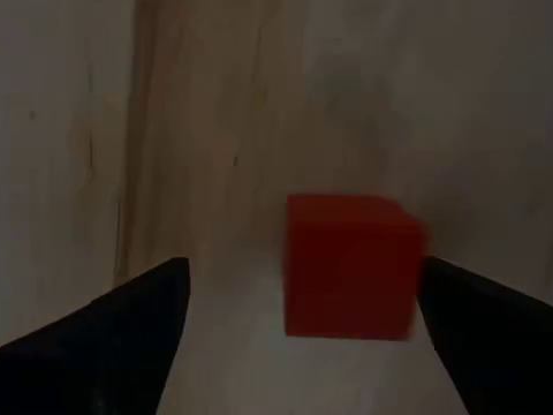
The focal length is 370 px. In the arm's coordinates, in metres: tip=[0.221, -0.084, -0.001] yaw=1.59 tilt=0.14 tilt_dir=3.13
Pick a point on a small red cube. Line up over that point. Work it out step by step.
Small red cube: pixel (349, 265)
Where the gripper would land: (305, 276)
Offset right in the image ~ 0.006 m
Offset up in the image ~ 0.013 m
Image right, in the arm's axes = (cos(yaw), sin(yaw)) = (cos(1.59), sin(1.59)) = (-0.019, 1.000)
Image up, in the arm's axes = (-sin(yaw), cos(yaw)) = (-1.000, -0.019)
Move = offset right * image right + offset up * image up = 0.006 * (-0.019, 1.000) + 0.013 * (-1.000, -0.019) = (-0.013, 0.006) m
Target = tip + move = (0.221, -0.084) + (-0.013, 0.006) = (0.208, -0.078) m
Length of the move = sqrt((-0.013)**2 + 0.006**2) = 0.014 m
Lined up before the move (within 0.02 m)? 0.014 < 0.02, so yes
